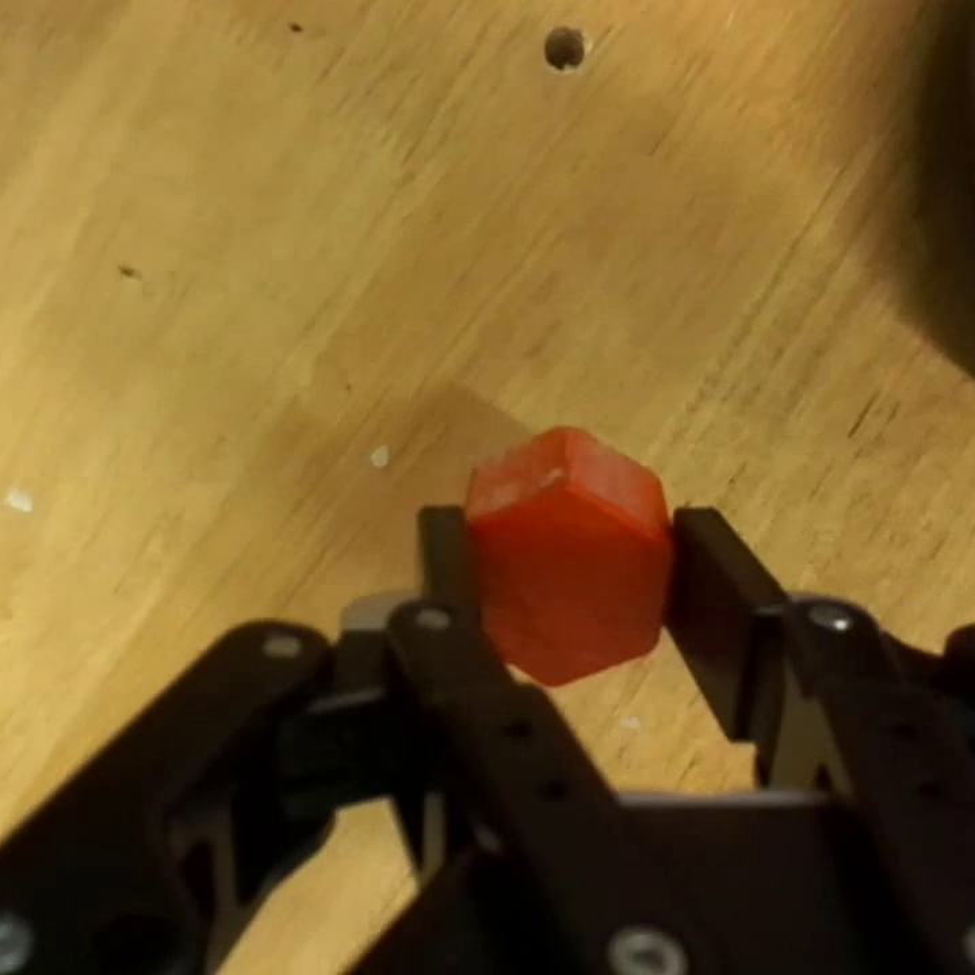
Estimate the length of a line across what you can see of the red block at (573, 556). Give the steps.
Real span ≈ 4.4 cm
Endpoints: (551, 428), (594, 673)
Span in the image = √((594 − 551)² + (673 − 428)²) = 249 px
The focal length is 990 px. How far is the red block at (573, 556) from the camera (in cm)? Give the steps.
Depth = focal length × real span ÷ span in the image = 990 × 4.4 ÷ 249 = 17.5 cm
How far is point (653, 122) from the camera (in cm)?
23.1
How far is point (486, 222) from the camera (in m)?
0.229
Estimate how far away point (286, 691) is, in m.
0.110
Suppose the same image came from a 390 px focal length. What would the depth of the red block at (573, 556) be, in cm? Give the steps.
Depth = focal length × real span ÷ span in the image = 390 × 4.4 ÷ 249 = 6.9 cm
